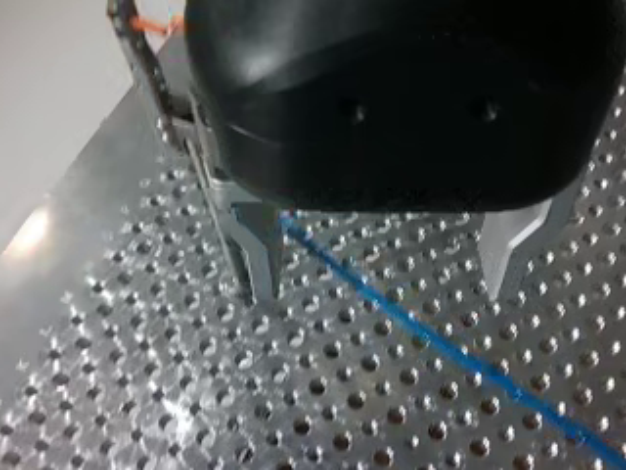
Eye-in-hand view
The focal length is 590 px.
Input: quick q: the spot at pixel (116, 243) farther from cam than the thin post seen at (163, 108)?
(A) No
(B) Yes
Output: B
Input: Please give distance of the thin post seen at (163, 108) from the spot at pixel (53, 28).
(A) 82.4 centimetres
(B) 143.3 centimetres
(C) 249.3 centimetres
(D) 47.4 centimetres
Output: B
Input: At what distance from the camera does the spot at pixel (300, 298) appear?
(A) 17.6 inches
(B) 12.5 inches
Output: B
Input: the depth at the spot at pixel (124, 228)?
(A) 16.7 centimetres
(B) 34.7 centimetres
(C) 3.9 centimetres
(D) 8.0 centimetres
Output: B
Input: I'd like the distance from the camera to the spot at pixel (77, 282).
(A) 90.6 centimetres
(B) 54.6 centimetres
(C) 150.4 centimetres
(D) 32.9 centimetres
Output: D
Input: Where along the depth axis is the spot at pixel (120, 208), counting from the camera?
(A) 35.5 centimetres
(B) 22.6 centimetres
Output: A
